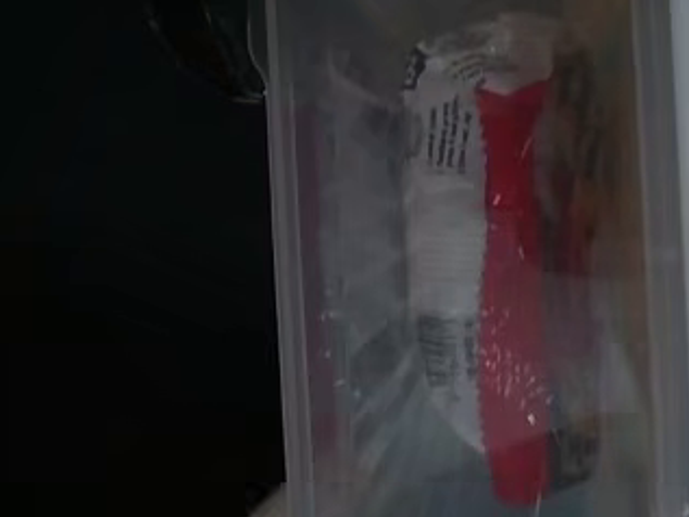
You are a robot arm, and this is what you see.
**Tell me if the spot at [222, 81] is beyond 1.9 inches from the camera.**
yes

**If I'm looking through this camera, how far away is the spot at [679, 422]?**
approx. 0.086 meters

